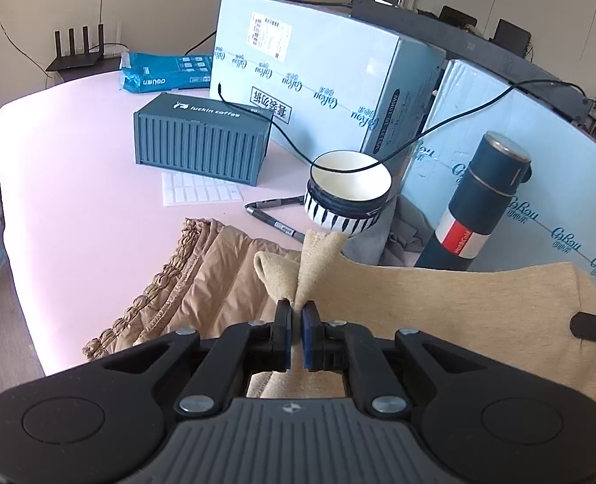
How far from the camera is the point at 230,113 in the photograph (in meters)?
0.53

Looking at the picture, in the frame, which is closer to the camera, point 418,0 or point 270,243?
point 270,243

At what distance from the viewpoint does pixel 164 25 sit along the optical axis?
169.9 cm

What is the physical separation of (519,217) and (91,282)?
0.58 meters

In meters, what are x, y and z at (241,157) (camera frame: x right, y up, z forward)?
(-0.091, 0.136, 0.512)

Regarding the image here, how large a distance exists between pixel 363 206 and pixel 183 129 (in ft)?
1.00

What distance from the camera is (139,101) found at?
28.39 inches

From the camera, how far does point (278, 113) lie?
643 millimetres

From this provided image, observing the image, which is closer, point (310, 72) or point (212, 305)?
point (212, 305)

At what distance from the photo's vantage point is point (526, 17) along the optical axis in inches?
90.26

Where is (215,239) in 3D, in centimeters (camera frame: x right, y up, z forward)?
(-9.2, 0.3, 36.1)

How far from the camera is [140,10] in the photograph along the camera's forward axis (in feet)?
4.95

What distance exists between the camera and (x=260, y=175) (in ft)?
1.86

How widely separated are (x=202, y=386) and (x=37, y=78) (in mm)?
2231

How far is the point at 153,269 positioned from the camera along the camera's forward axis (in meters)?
0.37

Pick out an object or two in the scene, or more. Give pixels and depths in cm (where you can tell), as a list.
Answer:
- folded beige quilted garment [203, 281]: 31.8 cm
- tan knit garment [458, 312]
- pink table [86, 189]: 44.5 cm

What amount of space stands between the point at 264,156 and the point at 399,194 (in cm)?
25.4
